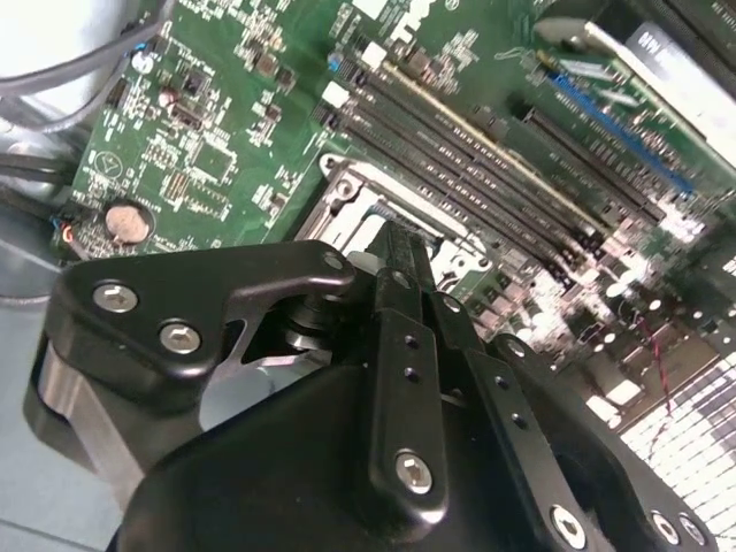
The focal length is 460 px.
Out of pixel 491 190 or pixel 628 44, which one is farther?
pixel 491 190

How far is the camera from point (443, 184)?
0.217 metres

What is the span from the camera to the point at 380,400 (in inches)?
2.87

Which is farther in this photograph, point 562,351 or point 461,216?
point 562,351

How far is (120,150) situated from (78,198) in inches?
1.39

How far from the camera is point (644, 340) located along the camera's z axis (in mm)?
253

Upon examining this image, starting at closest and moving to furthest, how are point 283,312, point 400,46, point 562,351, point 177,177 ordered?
point 283,312
point 400,46
point 177,177
point 562,351

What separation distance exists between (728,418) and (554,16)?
0.654 feet

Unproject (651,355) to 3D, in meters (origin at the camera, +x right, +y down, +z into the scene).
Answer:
(0.161, 0.047, 0.255)

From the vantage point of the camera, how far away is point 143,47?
190 mm

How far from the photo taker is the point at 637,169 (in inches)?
8.62

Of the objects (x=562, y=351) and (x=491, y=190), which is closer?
(x=491, y=190)

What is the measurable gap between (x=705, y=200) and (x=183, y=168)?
10.17 inches

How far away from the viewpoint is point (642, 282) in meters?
0.250

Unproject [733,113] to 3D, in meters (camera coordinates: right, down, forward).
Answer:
(0.112, -0.049, 0.138)

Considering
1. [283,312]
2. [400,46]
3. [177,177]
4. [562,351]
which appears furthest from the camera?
[562,351]

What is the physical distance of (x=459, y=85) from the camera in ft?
0.654

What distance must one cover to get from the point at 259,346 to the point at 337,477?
0.156 ft

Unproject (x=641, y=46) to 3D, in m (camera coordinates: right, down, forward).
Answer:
(0.078, -0.065, 0.128)

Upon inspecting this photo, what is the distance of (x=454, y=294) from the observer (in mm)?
251

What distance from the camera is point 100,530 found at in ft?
0.518

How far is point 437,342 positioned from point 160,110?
169 millimetres

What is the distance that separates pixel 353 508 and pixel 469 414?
35mm
